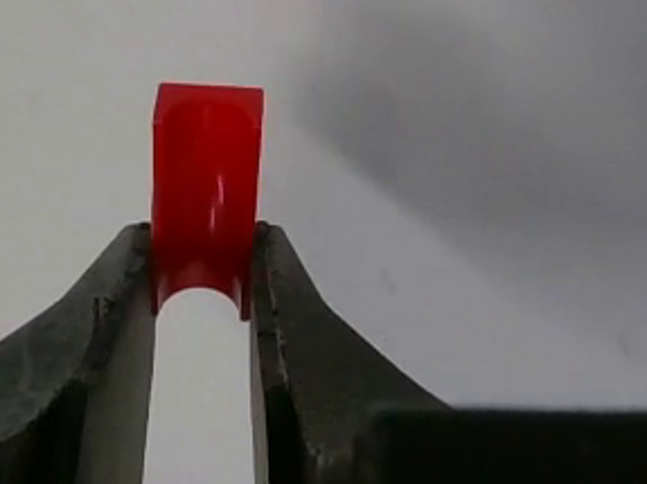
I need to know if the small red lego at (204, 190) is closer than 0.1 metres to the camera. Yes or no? no
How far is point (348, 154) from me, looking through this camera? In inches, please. 7.7 inches
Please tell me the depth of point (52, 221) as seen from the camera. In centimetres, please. 21.6 centimetres
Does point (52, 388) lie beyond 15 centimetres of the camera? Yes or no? no
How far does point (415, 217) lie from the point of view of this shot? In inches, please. 8.1 inches
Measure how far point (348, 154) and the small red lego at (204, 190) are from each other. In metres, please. 0.070 metres
